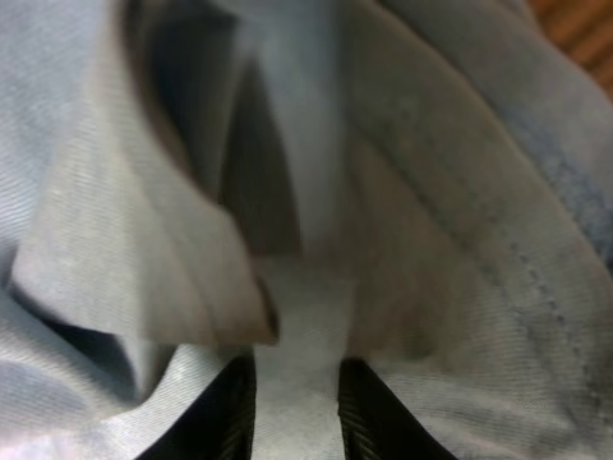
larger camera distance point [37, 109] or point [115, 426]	Point [115, 426].
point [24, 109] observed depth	8.6cm.
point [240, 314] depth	9.6cm.
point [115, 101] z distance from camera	8.1cm.
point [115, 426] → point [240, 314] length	5.3cm.
